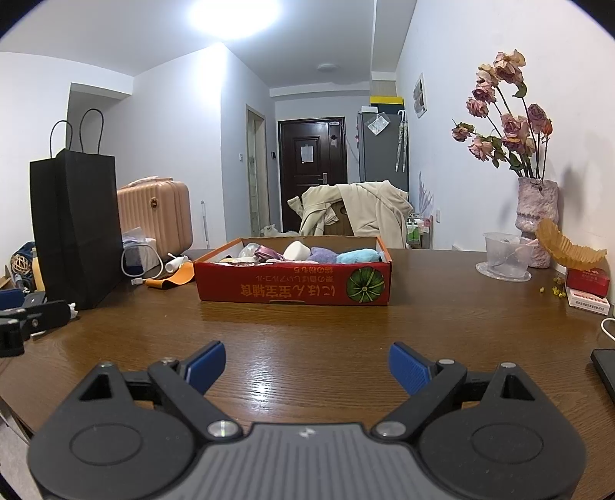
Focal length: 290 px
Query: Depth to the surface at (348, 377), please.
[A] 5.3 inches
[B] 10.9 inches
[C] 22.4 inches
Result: B
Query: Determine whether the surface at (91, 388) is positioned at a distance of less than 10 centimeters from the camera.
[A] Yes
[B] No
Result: A
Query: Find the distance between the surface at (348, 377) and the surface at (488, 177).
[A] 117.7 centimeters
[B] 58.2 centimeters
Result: A
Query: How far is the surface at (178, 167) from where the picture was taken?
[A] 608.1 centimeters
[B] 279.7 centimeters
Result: B
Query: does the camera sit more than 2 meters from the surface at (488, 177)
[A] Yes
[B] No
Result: B
